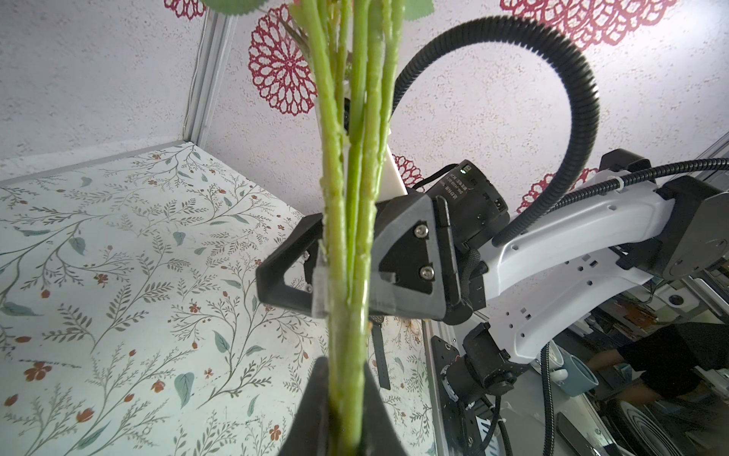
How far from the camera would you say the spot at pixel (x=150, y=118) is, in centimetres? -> 55.7 cm
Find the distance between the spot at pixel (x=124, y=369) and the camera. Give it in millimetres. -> 268 mm
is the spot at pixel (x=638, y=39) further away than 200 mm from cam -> Yep
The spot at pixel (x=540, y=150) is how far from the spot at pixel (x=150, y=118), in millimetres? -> 876 mm
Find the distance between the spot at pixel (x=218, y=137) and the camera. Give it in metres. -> 0.707 m
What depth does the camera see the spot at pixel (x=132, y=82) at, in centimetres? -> 47.9 cm
